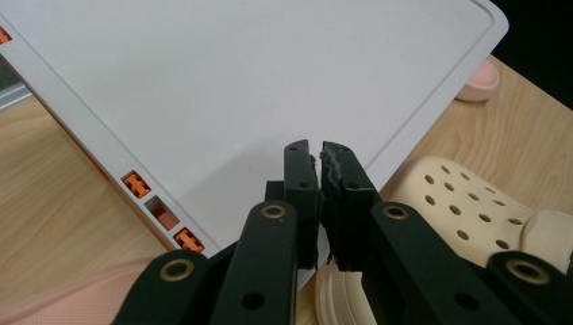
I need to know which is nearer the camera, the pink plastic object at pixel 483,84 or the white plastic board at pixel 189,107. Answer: The white plastic board
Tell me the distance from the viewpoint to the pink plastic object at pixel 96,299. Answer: 0.207 m
